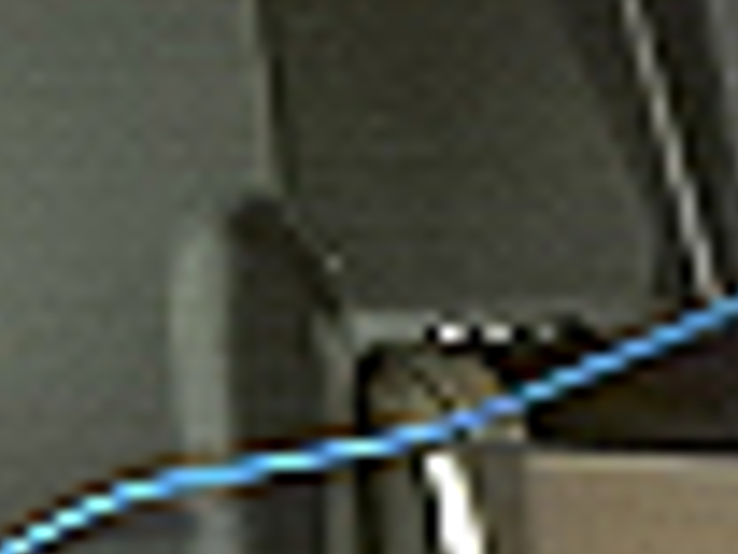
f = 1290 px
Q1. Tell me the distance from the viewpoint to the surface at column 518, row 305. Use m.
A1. 0.517 meters

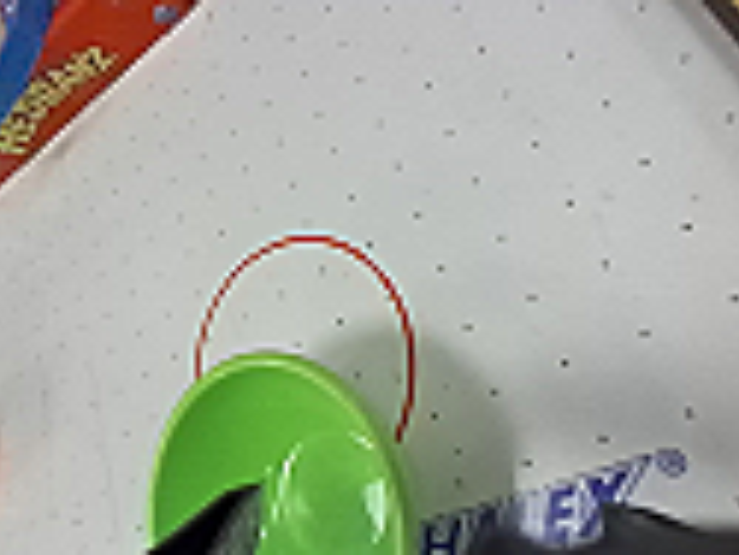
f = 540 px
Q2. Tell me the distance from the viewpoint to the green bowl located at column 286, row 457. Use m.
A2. 0.221 meters

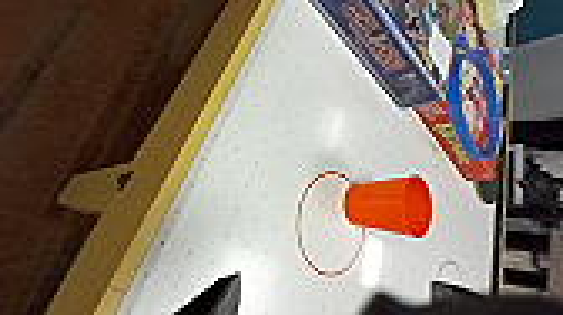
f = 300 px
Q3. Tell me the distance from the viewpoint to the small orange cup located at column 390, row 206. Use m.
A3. 0.333 meters

